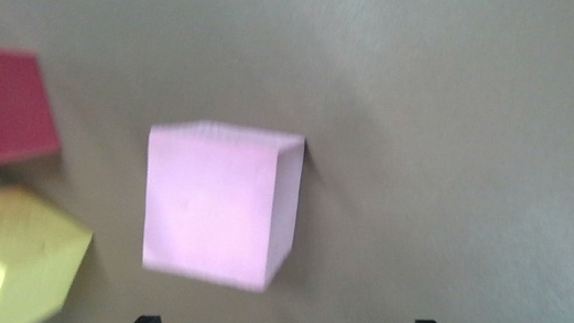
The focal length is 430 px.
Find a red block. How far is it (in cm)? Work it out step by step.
Pixel: (3, 108)
Edges: (9, 51), (9, 161)
Apparent span = 161 - 51 = 110 px
Physical span: about 6.3 cm
Distance from the camera = focal length * physical span / apparent span = 430 * 6.3 / 110 = 24.6 cm
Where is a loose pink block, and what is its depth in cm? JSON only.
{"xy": [218, 203], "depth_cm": 18.5}
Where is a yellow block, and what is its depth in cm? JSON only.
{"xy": [9, 269], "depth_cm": 21.2}
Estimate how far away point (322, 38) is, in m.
0.226
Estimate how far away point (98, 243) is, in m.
0.270
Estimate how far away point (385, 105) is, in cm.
22.6
